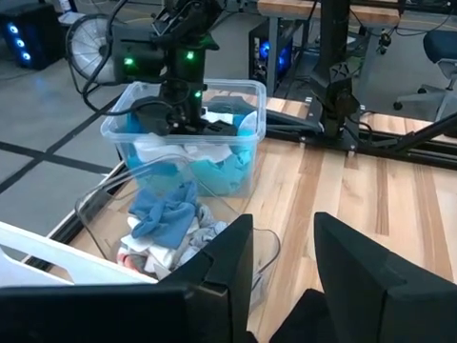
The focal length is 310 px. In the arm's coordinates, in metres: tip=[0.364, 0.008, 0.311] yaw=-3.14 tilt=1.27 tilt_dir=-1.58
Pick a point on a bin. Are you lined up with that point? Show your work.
Bin: pixel (186, 151)
Spot straight below the gripper: below the picture
Error right in the picture ≈ -0.128 m
Error up in the picture ≈ 0.351 m
Picture right, in the arm's axes = (cos(yaw), sin(yaw)) = (cos(-3.14), sin(-3.14)) = (-1.000, -0.002)
Picture up, in the arm's axes = (-sin(yaw), cos(yaw)) = (0.002, -1.000)
Move = error right × picture right + error up × picture up = -0.128 × (-1.000, -0.002) + 0.351 × (0.002, -1.000) = (0.129, -0.351) m
New position = tip + move = (0.364, 0.008) + (0.129, -0.351) = (0.493, -0.343) m
Distance to move = √(0.129² + (-0.351)²) = 0.374 m
Lined up (within 0.02 m)? 0.374 ≥ 0.02, so no
